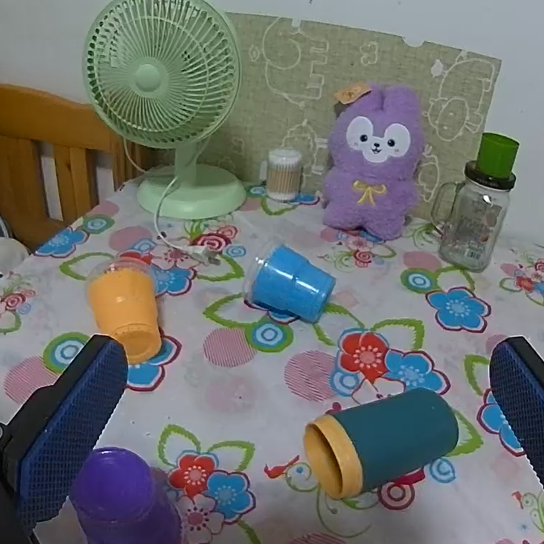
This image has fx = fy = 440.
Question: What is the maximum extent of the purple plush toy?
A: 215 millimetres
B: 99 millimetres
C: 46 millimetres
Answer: A: 215 millimetres

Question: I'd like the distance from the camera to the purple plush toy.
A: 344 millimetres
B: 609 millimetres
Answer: B: 609 millimetres

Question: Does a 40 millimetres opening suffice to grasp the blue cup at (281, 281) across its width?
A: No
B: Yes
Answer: A: No

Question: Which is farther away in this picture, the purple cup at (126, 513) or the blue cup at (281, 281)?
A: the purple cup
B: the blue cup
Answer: B: the blue cup

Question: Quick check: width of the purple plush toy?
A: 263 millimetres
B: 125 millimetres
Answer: B: 125 millimetres

